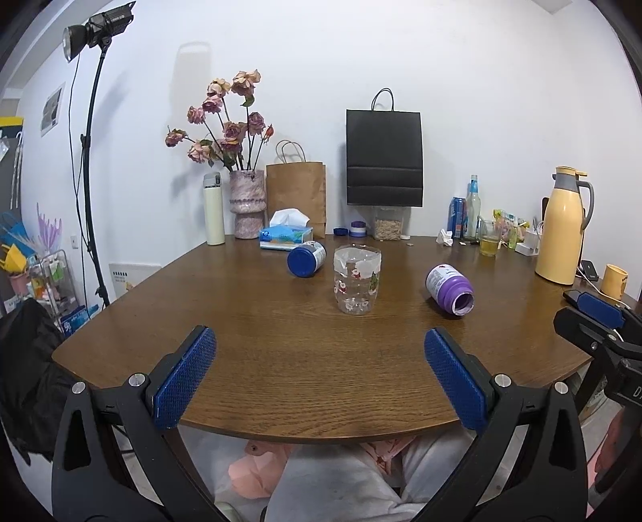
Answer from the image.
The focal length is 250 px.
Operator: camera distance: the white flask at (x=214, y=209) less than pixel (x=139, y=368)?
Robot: No
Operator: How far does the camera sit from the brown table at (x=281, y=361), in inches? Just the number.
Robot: 10.3
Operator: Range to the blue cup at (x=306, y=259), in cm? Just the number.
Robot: 48.9
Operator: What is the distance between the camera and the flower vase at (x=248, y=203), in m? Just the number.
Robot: 0.780
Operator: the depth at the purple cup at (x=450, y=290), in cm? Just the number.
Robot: 33.3
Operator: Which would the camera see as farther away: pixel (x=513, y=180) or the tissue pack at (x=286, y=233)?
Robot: pixel (x=513, y=180)
